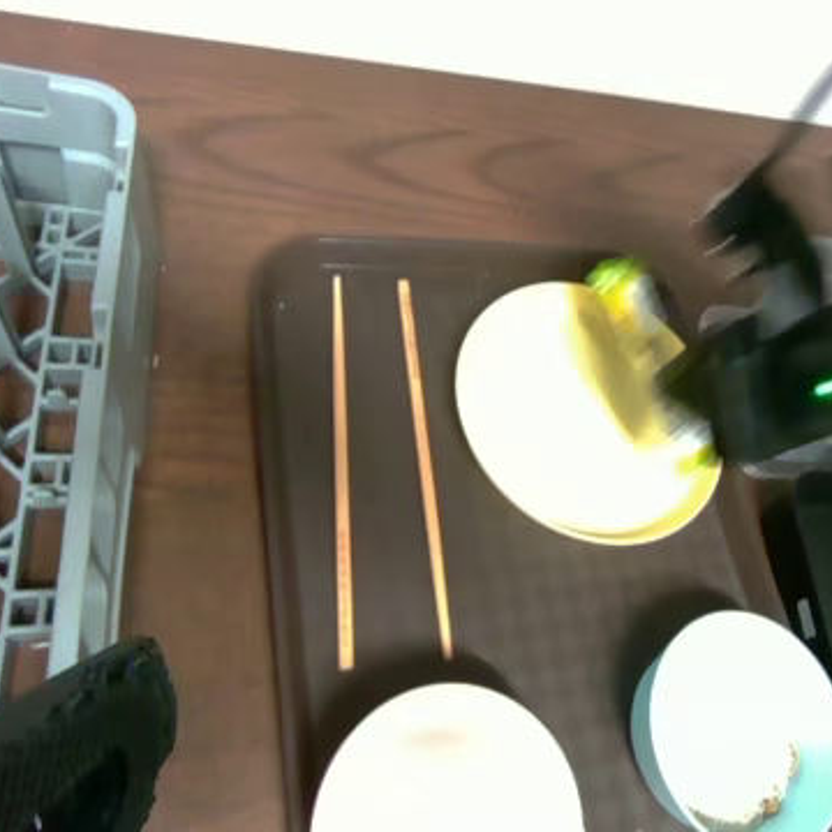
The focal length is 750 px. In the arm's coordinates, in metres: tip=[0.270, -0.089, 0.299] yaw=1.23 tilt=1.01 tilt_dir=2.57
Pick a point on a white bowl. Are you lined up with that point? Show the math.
White bowl: at (738, 694)
Spot straight below the gripper: (281, 794)
Gap right in the image ≈ 0.242 m
Gap up in the image ≈ 0.055 m
Image right, in the arm's axes = (cos(yaw), sin(yaw)) = (cos(1.23), sin(1.23)) = (0.334, 0.942)
Image up, in the arm's axes = (-sin(yaw), cos(yaw)) = (-0.942, 0.334)
Move = gap right × image right + gap up × image up = 0.242 × (0.334, 0.942) + 0.055 × (-0.942, 0.334) = (0.029, 0.246) m
New position = tip + move = (0.270, -0.089) + (0.029, 0.246) = (0.299, 0.157) m
Distance to move = √(0.029² + 0.246²) = 0.248 m
Lined up (within 0.02 m)? 0.248 ≥ 0.02, so no
